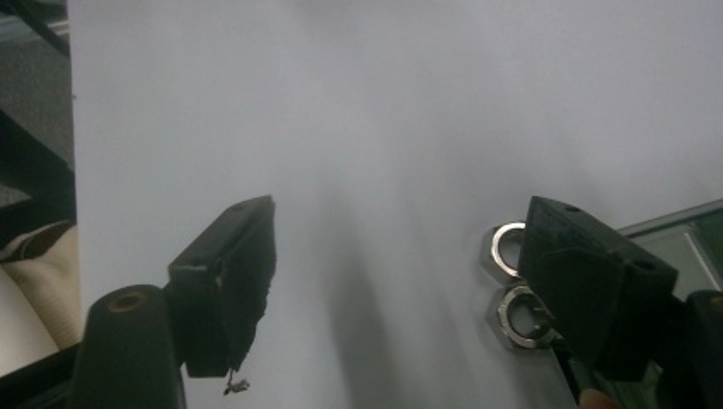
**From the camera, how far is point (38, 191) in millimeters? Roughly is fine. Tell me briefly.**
Roughly 327 mm from the viewpoint.

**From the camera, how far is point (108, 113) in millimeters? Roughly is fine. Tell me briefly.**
Roughly 173 mm from the viewpoint.

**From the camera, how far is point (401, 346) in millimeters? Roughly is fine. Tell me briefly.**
Roughly 136 mm from the viewpoint.

